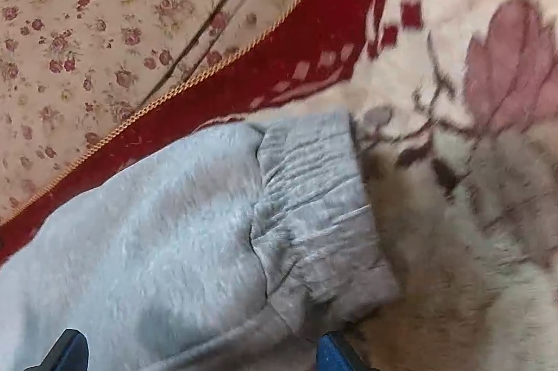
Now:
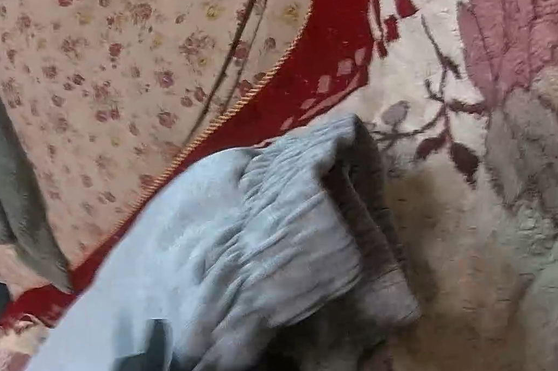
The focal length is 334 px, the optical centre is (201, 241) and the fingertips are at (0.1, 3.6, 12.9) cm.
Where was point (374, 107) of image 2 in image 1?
[357, 105]
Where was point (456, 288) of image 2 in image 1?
[427, 290]
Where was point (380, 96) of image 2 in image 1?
[363, 96]
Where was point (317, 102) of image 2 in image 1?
[292, 87]
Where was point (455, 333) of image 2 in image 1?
[424, 329]
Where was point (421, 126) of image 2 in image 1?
[404, 134]
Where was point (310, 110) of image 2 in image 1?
[284, 93]
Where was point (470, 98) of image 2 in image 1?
[460, 121]
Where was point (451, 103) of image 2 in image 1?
[440, 121]
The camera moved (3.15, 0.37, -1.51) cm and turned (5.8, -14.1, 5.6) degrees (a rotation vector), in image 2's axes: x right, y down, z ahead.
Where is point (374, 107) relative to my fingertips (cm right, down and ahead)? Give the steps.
In image 1: (357, 105)
Lens distortion: too large to triangulate
Estimated depth ≈ 22.0 cm
Right of the camera ≈ 13.5 cm
Down from the camera ≈ -10.6 cm
Offset = (right, down, depth) − fingertips = (13.5, -10.6, 22.0) − (0.1, 3.6, 12.9) = (13.4, -14.2, 9.1) cm
Would the fingertips close on that exact spot? no
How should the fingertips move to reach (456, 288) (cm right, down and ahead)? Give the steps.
In image 1: (427, 290)
Lens distortion: large, but it mostly cancels out here
Corrected for the turn = (427, 290) rotated by (-5.8, 14.1, -5.6) degrees = (588, 309)
Parallax in x = 588 − 456 = 132 px
Pixels from centre = 588 − 201 = 387 px
Depth = (focal length × move right − pixels from centre × move ahead) / parallax = (334 × 3.15 − 387 × (-1.51)) / 132 = (1052.1 − (-584.37)) / 132 = 1636.47 / 132 = 12.4 cm
Right of the camera ≈ 12.2 cm
Down from the camera ≈ 2.2 cm
Offset = (right, down, depth) − fingertips = (12.2, 2.2, 12.4) − (0.1, 3.6, 12.9) = (12.1, -1.4, -0.5) cm
Would the fingertips close on that exact spot? no
